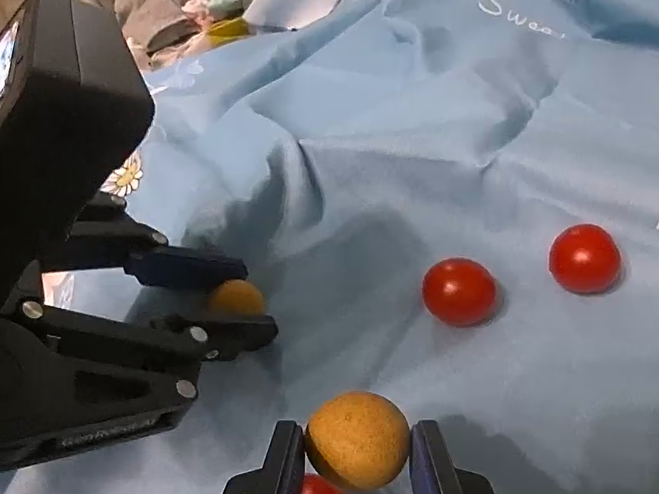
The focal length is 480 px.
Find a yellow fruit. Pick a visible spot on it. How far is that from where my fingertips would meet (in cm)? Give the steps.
Where the fingertips would meet: pixel (361, 443), depth ~ 12.9 cm
Yellow fruit: pixel (357, 436), depth ~ 11.0 cm
Forward = object depth - fingertip depth = 11.0 - 12.9 = -1.9 cm
Right of the fingertips ~ -0.1 cm
Down from the fingertips ~ -0.7 cm
Total distance = sqrt(forward**2 + right**2 + down**2) = sqrt((-1.9)**2 + (-0.1)**2 + (-0.7)**2) = 2.0 cm
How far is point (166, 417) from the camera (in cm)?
13.7
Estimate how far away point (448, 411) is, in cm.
16.9
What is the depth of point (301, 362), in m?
0.20
